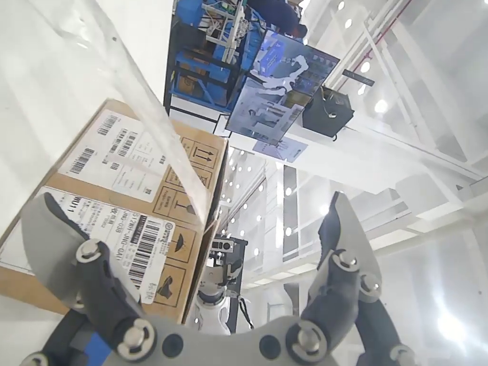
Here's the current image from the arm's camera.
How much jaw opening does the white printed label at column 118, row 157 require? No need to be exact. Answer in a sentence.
Edge to edge, the white printed label at column 118, row 157 spans 10 cm.
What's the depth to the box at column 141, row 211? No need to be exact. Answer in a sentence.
The range from the camera to the box at column 141, row 211 is 22 cm.
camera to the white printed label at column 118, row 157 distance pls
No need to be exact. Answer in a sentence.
The white printed label at column 118, row 157 is at a depth of 24 cm.
